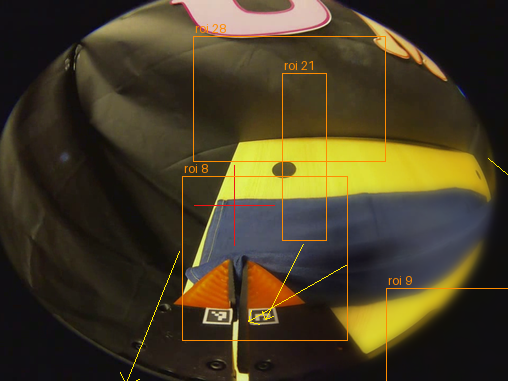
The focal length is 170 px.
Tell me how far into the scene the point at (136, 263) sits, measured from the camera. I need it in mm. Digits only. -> 370
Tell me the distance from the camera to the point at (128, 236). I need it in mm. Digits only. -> 378
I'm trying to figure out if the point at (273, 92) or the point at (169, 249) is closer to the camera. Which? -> point at (273, 92)
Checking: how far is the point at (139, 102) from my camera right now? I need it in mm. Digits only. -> 258
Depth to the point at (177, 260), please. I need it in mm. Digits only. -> 497
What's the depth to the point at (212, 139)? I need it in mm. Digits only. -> 356
